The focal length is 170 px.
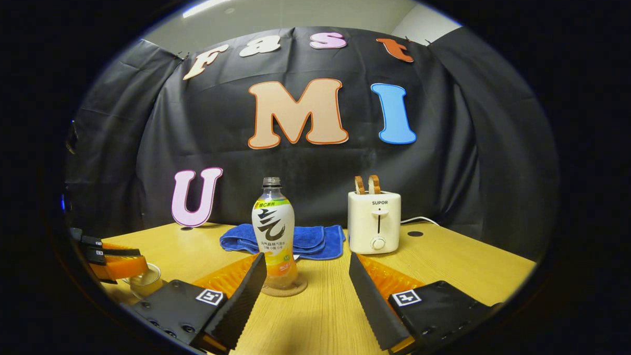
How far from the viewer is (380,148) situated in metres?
0.60

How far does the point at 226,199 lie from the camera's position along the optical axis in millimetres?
619

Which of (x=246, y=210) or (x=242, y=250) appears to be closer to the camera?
(x=242, y=250)

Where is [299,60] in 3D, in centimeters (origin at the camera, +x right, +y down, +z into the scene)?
(-7.1, -62.9, 60.3)

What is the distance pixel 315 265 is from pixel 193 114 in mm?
879

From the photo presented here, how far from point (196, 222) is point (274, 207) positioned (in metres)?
0.60

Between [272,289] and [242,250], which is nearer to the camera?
[272,289]

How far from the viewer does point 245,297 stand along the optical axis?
2.84 inches

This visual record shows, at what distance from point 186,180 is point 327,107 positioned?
713 millimetres

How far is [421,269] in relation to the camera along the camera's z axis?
9.93 inches

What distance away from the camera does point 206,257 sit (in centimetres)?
32.5

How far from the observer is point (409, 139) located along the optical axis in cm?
58.3

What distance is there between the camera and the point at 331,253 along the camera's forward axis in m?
0.40

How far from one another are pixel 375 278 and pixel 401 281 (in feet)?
0.07

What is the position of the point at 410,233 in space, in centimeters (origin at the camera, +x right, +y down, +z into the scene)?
(33.6, 22.1, 49.0)

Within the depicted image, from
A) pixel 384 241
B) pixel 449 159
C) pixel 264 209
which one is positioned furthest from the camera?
pixel 449 159

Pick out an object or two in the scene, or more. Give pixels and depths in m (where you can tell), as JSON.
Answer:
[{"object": "bottle", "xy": [274, 233], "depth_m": 0.216}, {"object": "teacup", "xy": [145, 282]}, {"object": "coaster", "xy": [285, 290], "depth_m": 0.226}]

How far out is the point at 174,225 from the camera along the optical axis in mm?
537
